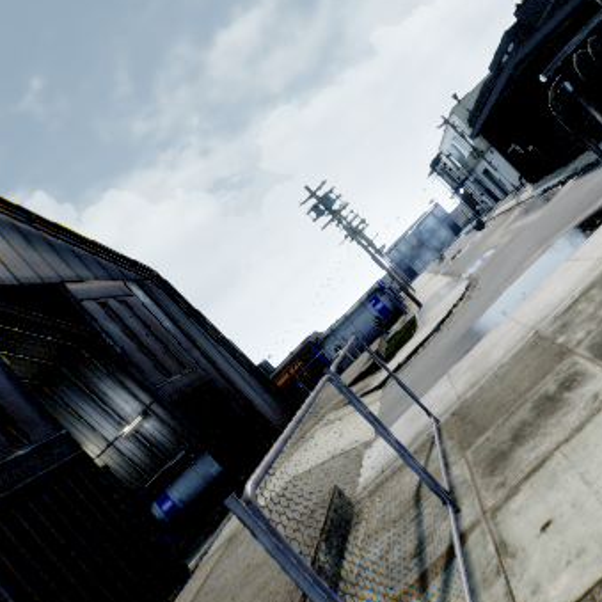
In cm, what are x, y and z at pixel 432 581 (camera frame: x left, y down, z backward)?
(-134, 276, -587)

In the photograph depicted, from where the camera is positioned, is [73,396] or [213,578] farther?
[73,396]

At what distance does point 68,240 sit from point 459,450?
22.2 meters

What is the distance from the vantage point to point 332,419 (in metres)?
19.8

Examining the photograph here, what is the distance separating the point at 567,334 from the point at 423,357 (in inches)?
420

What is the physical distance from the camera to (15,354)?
2999 cm

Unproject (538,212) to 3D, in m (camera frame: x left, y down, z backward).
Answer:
(-11.49, -4.33, -26.01)

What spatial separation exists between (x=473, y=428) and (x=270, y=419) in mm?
21171

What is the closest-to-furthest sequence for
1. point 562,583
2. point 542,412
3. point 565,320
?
point 562,583
point 542,412
point 565,320

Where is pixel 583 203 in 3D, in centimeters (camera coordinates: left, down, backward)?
(-944, -329, -1786)

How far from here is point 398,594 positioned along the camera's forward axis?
629 cm

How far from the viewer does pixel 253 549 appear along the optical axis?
39.0 feet

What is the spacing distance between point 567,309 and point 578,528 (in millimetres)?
5554

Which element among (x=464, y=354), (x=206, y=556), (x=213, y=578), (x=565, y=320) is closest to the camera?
(x=565, y=320)

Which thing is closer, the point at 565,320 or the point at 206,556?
the point at 565,320

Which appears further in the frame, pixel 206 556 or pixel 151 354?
pixel 151 354

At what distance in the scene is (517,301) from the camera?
552 inches

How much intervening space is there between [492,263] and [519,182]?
28.4 meters

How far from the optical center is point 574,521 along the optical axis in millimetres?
4636

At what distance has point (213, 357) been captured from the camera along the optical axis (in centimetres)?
2926

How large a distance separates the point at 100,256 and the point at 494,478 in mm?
24345

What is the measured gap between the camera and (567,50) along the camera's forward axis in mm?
5768

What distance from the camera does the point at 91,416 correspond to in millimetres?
32765
